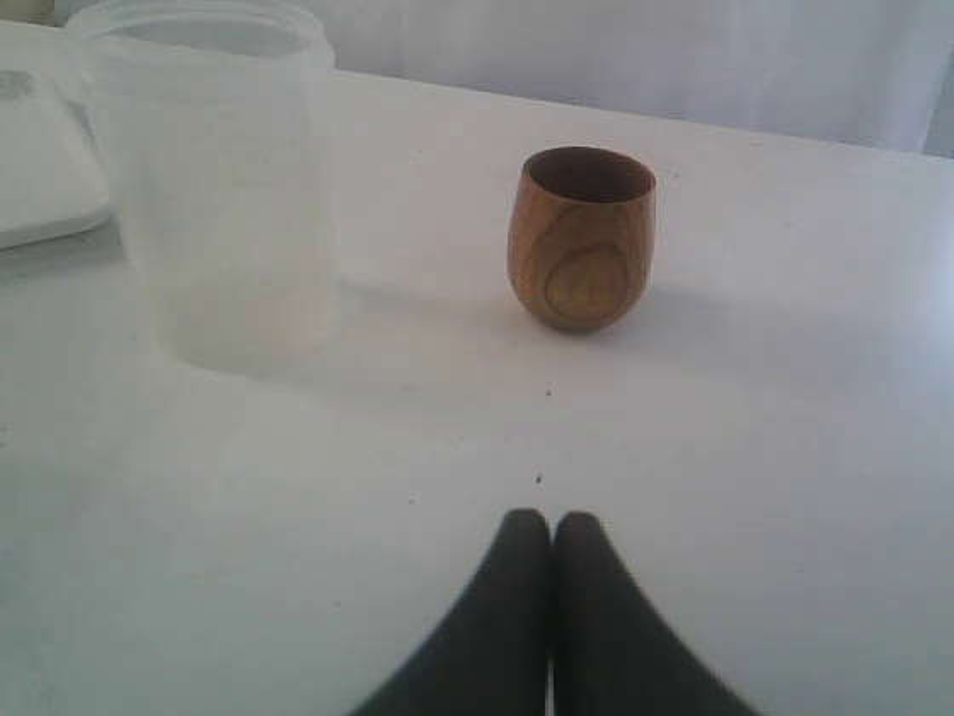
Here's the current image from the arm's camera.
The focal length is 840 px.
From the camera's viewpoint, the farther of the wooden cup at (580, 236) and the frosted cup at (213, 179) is the wooden cup.
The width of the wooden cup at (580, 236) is 7.1 centimeters.
